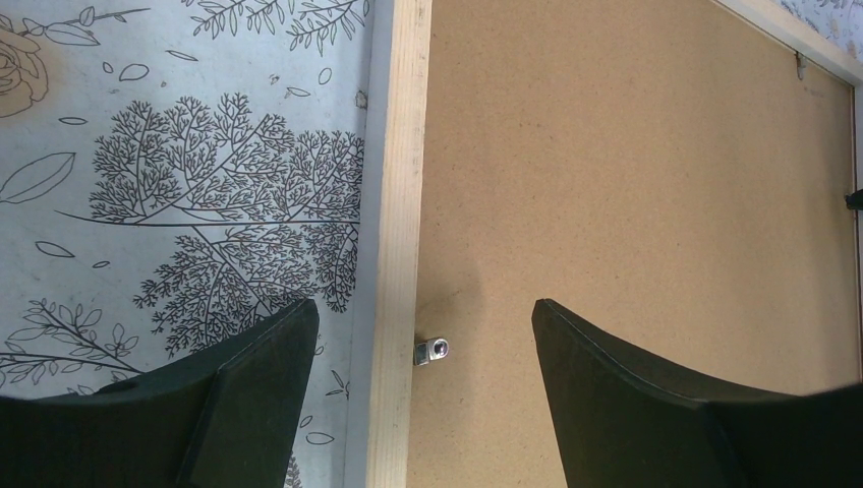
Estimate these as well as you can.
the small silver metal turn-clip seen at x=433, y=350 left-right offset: right: 2 millimeters
